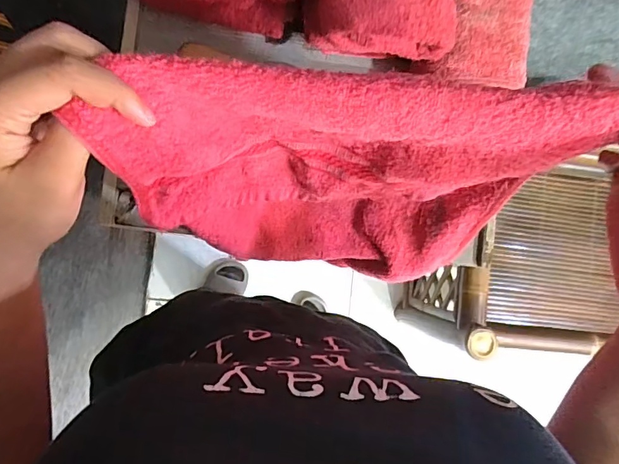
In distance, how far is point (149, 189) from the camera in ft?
0.916

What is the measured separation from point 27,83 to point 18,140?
2.7 cm

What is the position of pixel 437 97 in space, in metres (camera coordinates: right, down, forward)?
(0.062, -0.065, 0.224)

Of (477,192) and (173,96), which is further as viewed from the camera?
(477,192)

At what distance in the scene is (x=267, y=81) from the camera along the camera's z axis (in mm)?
217

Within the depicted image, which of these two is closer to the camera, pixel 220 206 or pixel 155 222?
pixel 155 222

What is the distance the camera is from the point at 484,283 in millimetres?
938

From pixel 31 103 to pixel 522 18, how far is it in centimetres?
43.9

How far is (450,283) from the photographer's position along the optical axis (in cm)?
105.6

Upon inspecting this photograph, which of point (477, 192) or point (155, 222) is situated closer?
point (155, 222)

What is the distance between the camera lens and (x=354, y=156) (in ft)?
1.019

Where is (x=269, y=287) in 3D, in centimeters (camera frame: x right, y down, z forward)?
(-12.1, 16.7, 136.7)

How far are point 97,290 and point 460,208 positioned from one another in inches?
29.96

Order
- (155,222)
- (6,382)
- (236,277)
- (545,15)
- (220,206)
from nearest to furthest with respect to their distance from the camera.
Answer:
(6,382)
(155,222)
(220,206)
(545,15)
(236,277)

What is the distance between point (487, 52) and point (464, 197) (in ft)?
0.519

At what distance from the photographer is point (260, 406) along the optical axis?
199 millimetres

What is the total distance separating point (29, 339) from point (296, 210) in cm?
24.0

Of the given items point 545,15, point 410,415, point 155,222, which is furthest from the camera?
point 545,15

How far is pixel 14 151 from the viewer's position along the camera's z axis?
0.644 ft

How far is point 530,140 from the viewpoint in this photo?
240mm

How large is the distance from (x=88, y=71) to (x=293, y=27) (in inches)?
12.19

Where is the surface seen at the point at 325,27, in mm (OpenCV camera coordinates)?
(14, -176, 394)

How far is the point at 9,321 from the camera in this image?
24.5cm
